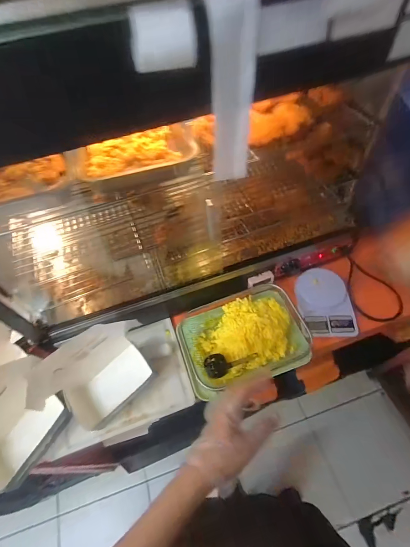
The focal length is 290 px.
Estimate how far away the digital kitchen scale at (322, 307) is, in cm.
77.6
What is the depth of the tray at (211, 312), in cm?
74.2
